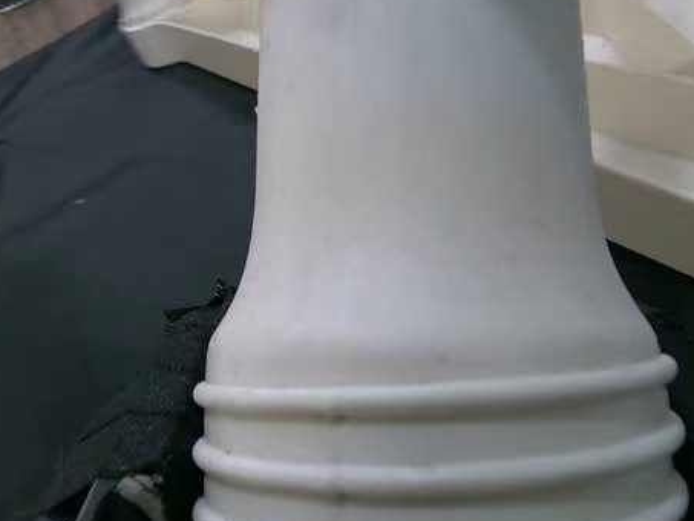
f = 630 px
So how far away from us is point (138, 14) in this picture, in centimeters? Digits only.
48.3
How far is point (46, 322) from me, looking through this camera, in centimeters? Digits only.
30.2
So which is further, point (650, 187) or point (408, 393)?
point (650, 187)
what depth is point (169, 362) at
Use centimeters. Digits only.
7.5
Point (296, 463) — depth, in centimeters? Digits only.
5.7
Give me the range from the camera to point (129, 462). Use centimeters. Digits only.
6.2
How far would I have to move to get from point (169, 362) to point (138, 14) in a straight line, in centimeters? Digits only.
47.8
